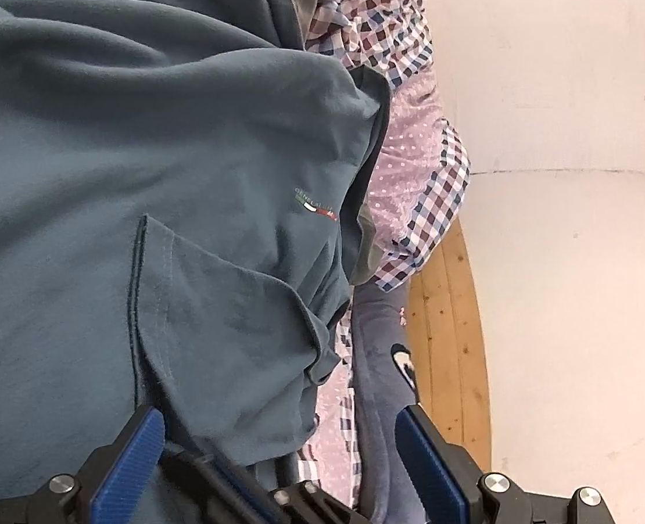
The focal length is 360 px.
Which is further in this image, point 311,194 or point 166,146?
point 311,194

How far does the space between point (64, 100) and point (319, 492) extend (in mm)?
221

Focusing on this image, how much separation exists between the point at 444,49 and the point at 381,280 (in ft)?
2.832

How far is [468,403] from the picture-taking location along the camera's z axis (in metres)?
0.990

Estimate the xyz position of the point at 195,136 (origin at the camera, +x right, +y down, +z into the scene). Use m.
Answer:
(-0.068, -0.073, 0.184)

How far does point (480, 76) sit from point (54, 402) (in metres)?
1.434

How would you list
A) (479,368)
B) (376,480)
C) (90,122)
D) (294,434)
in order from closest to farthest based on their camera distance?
(90,122)
(294,434)
(376,480)
(479,368)

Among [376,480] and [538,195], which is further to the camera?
[538,195]

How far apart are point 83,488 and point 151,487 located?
0.211ft

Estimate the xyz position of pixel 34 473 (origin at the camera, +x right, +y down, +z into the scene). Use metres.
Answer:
(-0.079, 0.056, 0.061)

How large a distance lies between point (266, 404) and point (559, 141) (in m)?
1.677

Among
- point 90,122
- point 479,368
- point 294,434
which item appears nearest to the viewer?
point 90,122

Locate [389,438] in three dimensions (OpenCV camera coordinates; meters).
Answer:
(0.153, 0.370, 0.687)

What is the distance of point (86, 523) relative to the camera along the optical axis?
0.048 metres

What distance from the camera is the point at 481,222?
4.562ft

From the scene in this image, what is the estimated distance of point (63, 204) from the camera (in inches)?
3.97

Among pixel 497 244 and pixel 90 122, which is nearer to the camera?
pixel 90 122

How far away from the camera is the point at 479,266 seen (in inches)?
50.88

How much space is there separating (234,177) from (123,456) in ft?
0.597

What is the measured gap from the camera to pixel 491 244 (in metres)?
1.327

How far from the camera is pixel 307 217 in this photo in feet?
0.940

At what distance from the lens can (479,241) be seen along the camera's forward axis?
134.6 cm

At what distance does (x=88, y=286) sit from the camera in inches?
4.35
